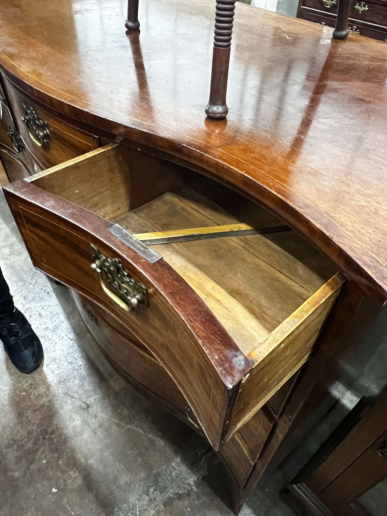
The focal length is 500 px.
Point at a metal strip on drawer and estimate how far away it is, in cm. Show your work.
Position in the image: (134, 243)
Edge pixels: (111, 226), (158, 259)
Span in the image = sqrt((158 - 111)^2 + (259 - 226)^2) = 57 px
True span: about 6.9 cm
Distance from the camera = focal length * true span / span in the image = 500 * 6.9 / 57 = 60.5 cm
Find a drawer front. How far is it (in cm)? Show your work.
Position in the image: (150, 325)
Edge pixels: (12, 184), (233, 395)
Span in the image = sqrt((233 - 12)^2 + (395 - 184)^2) = 306 px
True span: about 37.8 cm
Distance from the camera = focal length * true span / span in the image = 500 * 37.8 / 306 = 61.8 cm
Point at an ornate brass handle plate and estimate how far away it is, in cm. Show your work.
Position in the image: (118, 282)
Edge pixels: (91, 244), (145, 306)
Span in the image = sqrt((145 - 91)^2 + (306 - 244)^2) = 82 px
True span: about 10.5 cm
Distance from the camera = focal length * true span / span in the image = 500 * 10.5 / 82 = 64.0 cm
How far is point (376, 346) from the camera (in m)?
0.604
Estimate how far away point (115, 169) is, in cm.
81.3
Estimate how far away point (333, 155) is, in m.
0.661
